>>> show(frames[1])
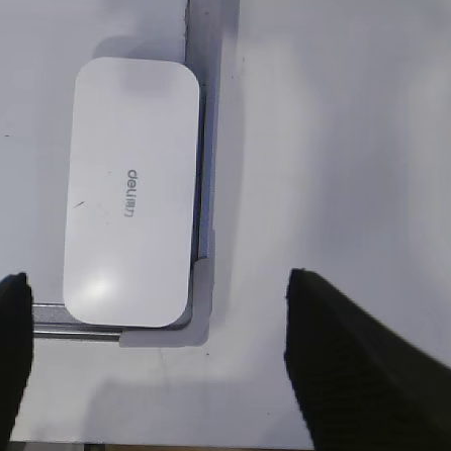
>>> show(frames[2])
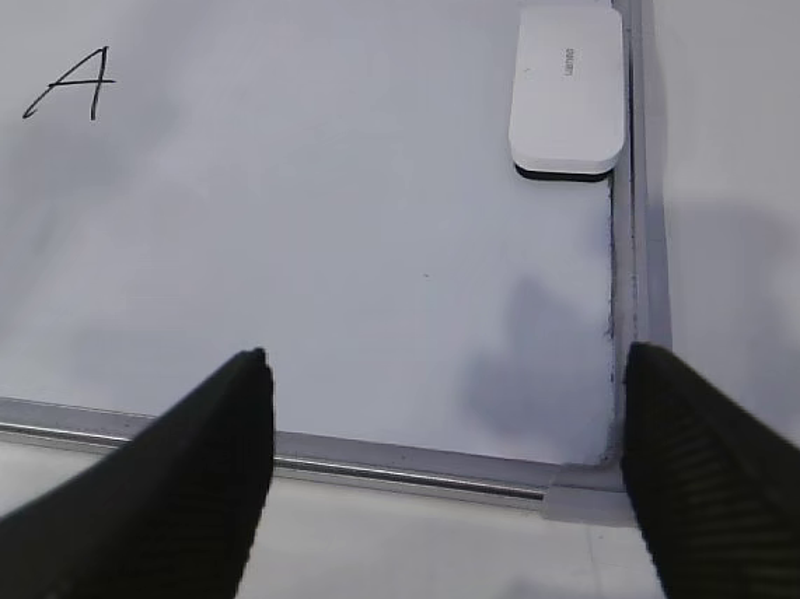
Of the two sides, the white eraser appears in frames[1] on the left.
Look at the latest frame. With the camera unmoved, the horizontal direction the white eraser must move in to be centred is left.
